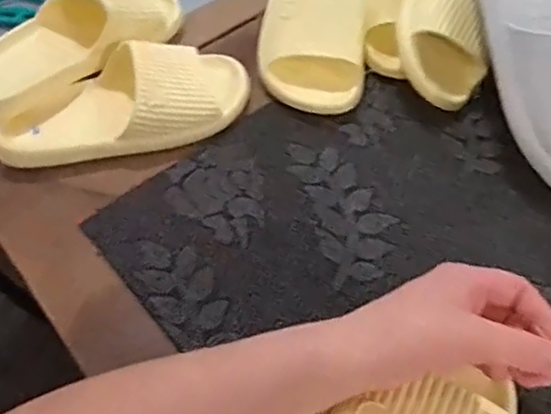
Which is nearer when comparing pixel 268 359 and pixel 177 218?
pixel 268 359

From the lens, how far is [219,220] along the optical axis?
52.3 cm

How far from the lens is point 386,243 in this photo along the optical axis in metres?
0.53

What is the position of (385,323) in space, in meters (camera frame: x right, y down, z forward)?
(0.060, 0.065, 0.382)

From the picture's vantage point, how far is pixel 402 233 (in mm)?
540

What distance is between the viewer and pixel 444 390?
42.2cm

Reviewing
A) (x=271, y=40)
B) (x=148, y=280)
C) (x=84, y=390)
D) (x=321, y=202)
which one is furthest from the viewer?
(x=271, y=40)

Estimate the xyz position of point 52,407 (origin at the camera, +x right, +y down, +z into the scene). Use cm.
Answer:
(-14.1, 12.5, 38.4)

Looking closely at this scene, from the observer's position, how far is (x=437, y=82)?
0.61 meters

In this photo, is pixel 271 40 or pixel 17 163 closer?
pixel 17 163

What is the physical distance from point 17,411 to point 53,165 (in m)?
0.23

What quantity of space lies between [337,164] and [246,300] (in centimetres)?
16.3

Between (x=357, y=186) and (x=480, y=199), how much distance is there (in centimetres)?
10.5

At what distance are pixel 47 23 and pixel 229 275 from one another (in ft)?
1.06

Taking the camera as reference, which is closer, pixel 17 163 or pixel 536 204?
pixel 17 163

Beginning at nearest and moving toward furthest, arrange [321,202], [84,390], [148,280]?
[84,390] → [148,280] → [321,202]

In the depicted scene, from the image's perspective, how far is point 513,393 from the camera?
45.7 cm

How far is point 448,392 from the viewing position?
0.42 m

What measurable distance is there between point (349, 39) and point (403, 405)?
34.7cm

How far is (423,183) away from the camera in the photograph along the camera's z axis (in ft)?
1.89

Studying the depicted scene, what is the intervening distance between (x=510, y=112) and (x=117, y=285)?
36.9 centimetres

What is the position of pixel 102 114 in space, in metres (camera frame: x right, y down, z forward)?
(-0.162, -0.085, 0.542)

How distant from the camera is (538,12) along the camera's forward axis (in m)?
0.57
